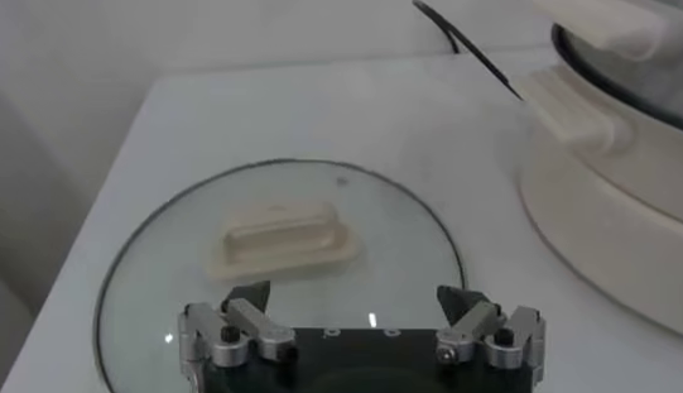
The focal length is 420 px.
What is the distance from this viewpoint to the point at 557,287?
0.320 meters

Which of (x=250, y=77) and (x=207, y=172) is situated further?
(x=250, y=77)

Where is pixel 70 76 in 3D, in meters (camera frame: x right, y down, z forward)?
(-0.384, -0.169, 0.571)

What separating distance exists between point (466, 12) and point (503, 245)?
1.268 feet

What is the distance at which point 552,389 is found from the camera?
267 millimetres

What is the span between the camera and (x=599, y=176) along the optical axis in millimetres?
281

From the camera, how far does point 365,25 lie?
58.1cm

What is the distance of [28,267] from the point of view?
797 mm

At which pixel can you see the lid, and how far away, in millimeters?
(279,254), 297 millimeters

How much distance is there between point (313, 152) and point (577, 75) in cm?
25.6

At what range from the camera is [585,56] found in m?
0.270

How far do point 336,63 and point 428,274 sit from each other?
37.6 centimetres

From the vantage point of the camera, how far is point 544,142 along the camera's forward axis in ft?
1.127

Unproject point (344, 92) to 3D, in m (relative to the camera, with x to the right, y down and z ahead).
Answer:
(0.003, -0.133, 0.533)

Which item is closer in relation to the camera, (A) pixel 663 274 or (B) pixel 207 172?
(A) pixel 663 274

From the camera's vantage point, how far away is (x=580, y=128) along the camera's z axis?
24.9 cm

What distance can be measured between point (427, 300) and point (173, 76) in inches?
18.79

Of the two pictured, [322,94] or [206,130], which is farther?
[322,94]
